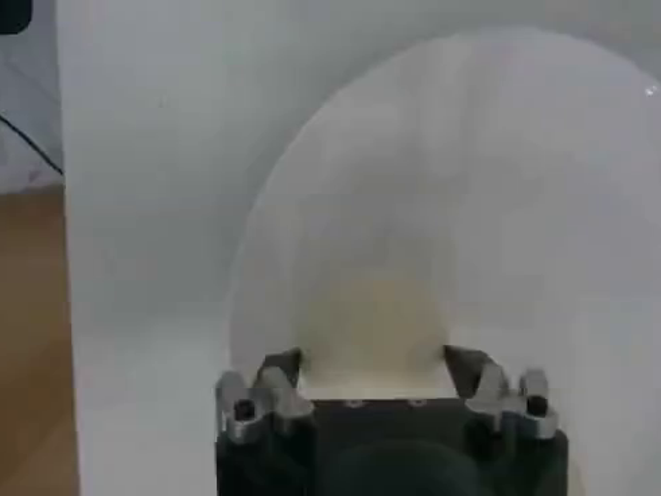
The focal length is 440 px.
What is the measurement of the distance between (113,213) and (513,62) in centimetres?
22.2

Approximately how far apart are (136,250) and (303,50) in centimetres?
13.5

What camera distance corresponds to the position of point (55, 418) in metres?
0.889

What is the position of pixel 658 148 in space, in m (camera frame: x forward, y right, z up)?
(0.246, 0.193, 0.058)

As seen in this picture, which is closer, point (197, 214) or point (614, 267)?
point (197, 214)

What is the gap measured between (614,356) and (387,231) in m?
0.164

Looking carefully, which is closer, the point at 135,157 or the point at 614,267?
the point at 135,157

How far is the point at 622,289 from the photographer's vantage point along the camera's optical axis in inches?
10.07

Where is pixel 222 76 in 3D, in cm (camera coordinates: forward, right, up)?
(22.9, -5.5, 8.8)

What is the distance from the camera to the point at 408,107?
0.228 meters

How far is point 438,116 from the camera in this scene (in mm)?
232

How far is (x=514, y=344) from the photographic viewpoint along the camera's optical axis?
9.85 inches

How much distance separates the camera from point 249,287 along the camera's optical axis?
8.71 inches

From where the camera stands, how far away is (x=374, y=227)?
235 mm

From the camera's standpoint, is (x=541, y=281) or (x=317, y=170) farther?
(x=541, y=281)

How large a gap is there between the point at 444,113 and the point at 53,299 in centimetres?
89.8

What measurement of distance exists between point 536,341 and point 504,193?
0.294ft

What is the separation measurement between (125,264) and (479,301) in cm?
19.1

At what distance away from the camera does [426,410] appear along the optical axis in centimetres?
13.0

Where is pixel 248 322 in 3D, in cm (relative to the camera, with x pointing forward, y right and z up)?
(22.3, -4.1, -3.8)

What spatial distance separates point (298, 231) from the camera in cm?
22.6
